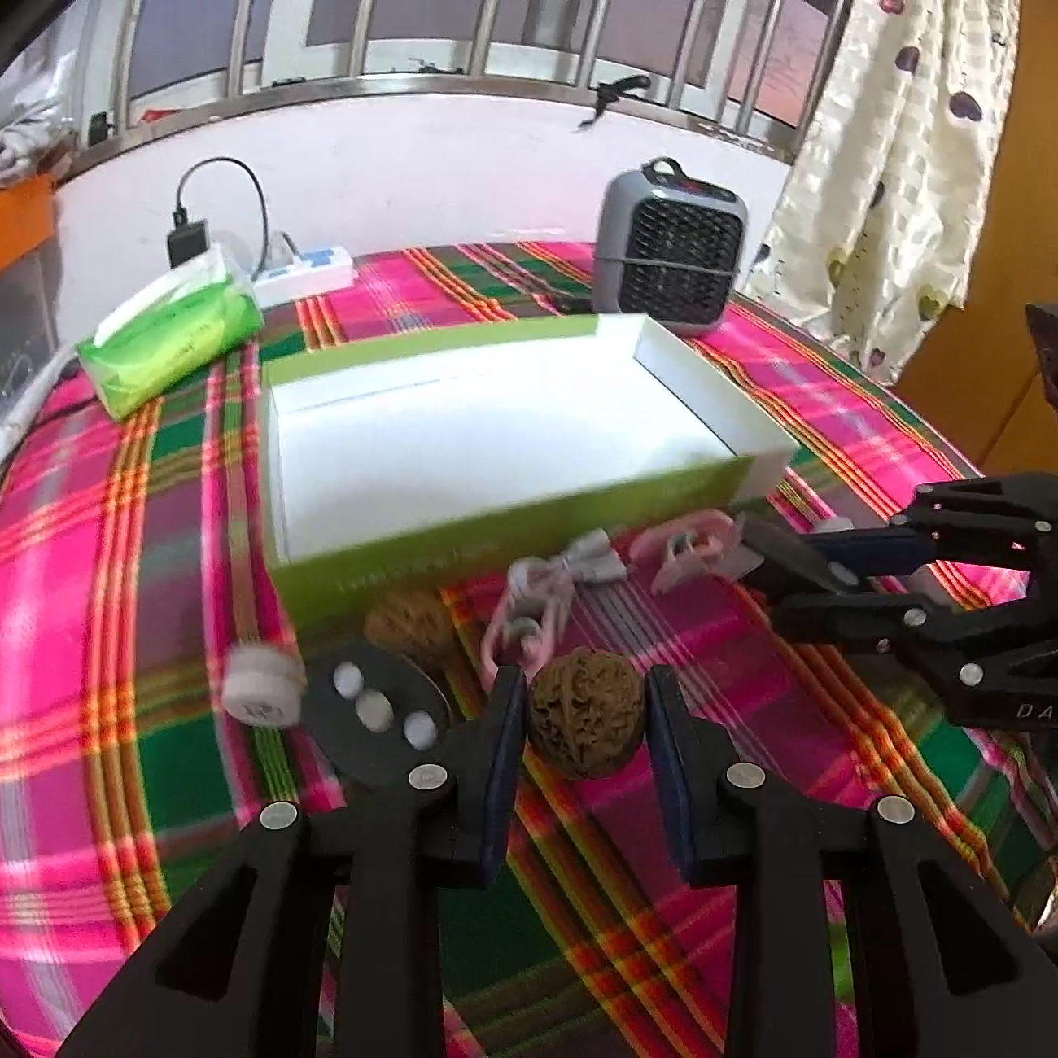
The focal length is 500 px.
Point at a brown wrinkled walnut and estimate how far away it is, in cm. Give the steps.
Pixel: (585, 703)
Edges: (530, 713), (643, 713)
Apparent span = 643 - 530 = 113 px
Actual span ≈ 2.5 cm
Depth = focal length × actual span / apparent span = 500 × 2.5 / 113 = 11.1 cm
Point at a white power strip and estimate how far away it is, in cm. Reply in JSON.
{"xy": [314, 273], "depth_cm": 34.3}
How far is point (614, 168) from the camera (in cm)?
51.8
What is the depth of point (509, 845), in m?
0.129
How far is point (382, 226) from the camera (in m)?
0.456
